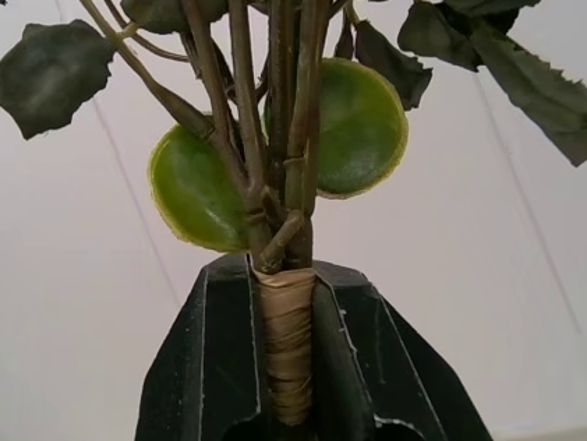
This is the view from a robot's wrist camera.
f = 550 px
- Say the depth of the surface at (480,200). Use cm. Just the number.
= 53
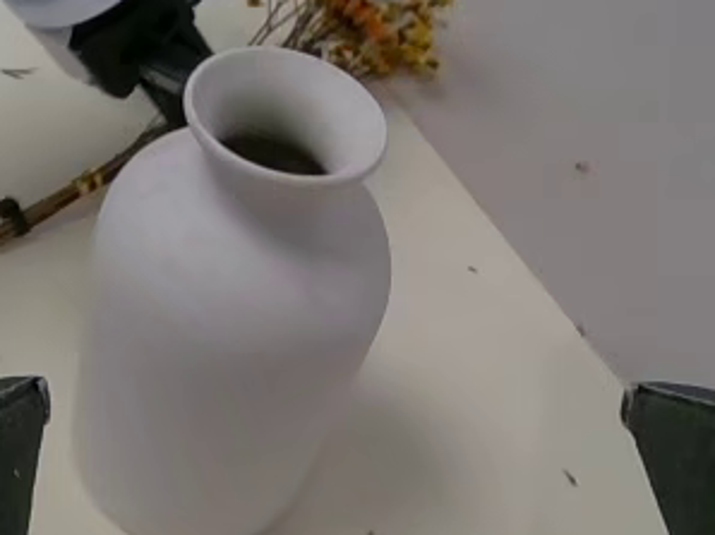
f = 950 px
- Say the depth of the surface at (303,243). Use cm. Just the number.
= 21
